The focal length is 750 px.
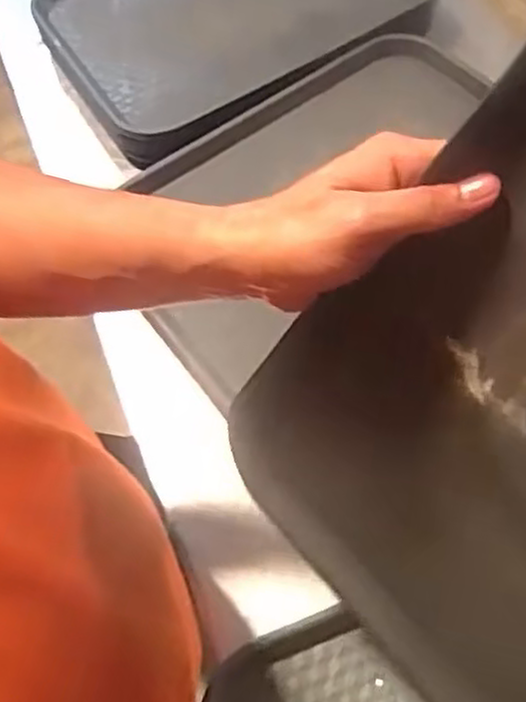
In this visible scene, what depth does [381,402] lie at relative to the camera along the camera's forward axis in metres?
0.417

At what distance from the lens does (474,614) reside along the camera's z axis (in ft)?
1.418

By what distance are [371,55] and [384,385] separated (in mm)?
560

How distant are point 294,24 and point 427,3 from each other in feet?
0.530

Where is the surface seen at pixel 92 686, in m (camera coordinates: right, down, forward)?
(-0.074, 0.146, 0.366)

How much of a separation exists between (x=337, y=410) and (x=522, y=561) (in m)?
0.125

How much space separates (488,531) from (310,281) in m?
0.180

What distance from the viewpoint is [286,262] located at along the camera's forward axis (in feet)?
1.071

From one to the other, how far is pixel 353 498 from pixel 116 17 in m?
0.697

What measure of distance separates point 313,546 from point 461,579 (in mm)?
97

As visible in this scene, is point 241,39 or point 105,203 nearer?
point 105,203

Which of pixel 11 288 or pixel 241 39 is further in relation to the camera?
pixel 241 39

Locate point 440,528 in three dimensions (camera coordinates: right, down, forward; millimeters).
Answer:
(100, 96, 428)

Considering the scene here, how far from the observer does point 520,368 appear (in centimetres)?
35.0

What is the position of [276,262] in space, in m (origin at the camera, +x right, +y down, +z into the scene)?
(0.007, -0.040, 0.329)

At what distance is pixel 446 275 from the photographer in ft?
1.188

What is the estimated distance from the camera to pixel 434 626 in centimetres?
45.1

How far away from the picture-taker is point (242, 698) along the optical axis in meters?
0.574

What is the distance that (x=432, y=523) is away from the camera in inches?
16.92

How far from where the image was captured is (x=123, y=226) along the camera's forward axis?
375mm
